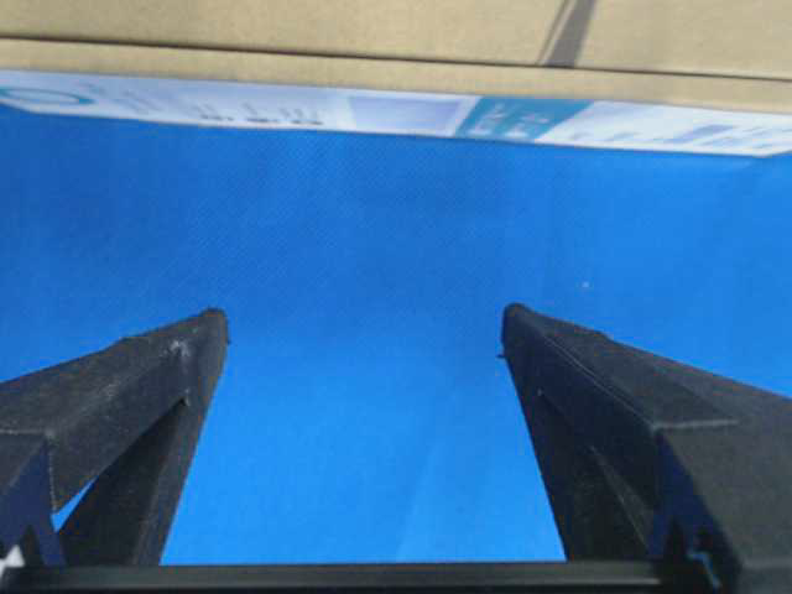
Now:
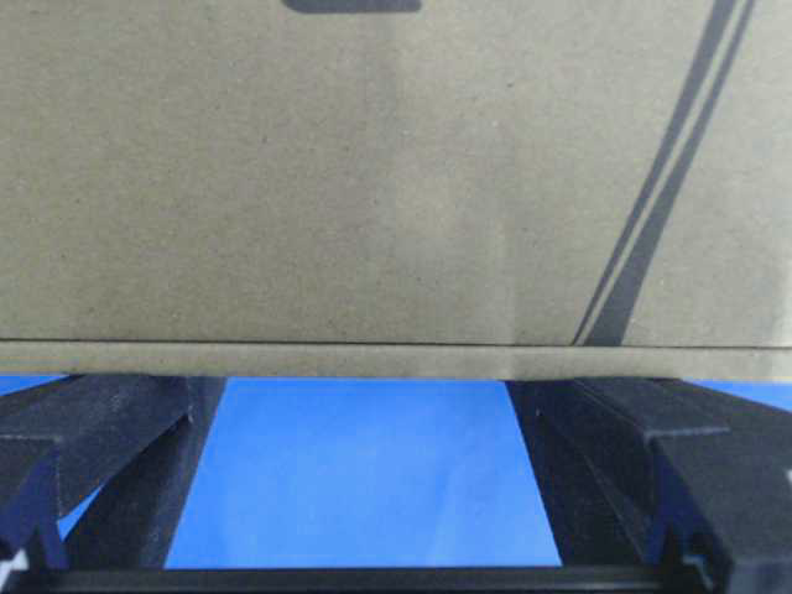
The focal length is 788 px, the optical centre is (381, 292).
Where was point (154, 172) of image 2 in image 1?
out of view
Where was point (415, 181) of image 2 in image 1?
out of view
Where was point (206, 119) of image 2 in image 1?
out of view
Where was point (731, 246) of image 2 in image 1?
out of view
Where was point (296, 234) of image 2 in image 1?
out of view
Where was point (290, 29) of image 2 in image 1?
out of view
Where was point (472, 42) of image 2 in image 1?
out of view
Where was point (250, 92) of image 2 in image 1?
out of view
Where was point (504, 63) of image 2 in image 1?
out of view
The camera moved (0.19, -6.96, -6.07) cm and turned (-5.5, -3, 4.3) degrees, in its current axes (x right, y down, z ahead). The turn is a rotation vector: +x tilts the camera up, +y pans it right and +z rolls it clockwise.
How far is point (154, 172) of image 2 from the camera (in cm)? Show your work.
Same point in image 1: out of view, so can't triangulate
Depth by eye ≈ 10.6 cm
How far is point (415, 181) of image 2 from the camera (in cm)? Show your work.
Same point in image 1: out of view, so can't triangulate
Depth by eye ≈ 10.6 cm
